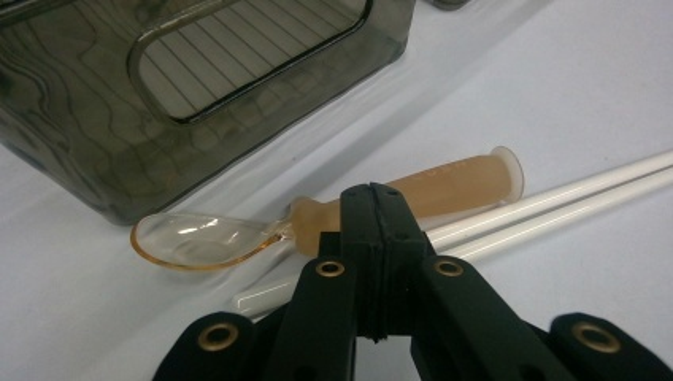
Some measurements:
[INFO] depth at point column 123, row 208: 114mm.
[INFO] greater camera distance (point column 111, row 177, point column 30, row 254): Point column 30, row 254.
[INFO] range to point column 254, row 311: 99mm.
